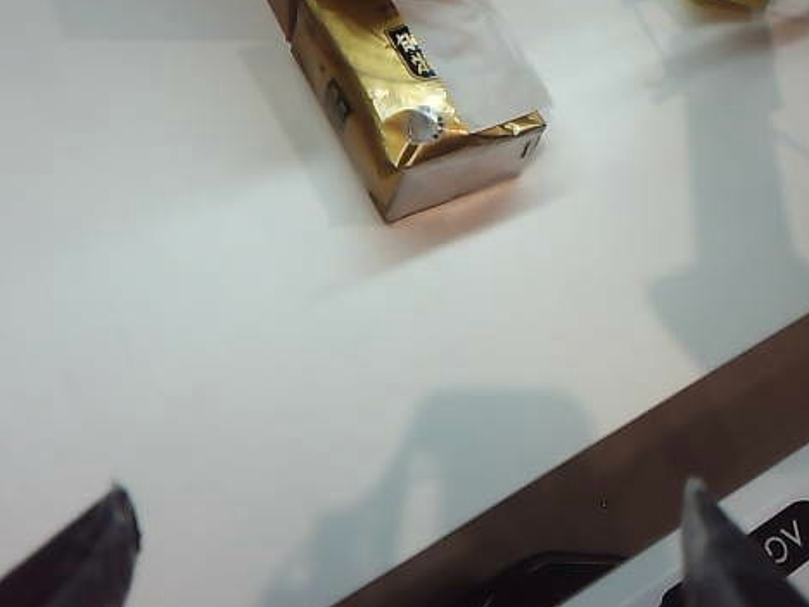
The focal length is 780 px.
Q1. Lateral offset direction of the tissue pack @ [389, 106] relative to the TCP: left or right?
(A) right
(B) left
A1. (B) left

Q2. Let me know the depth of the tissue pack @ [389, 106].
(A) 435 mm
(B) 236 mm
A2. (A) 435 mm

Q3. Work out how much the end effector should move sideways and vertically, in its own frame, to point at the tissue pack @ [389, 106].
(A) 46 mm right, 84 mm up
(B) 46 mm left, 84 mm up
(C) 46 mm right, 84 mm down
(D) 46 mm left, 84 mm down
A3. (D) 46 mm left, 84 mm down

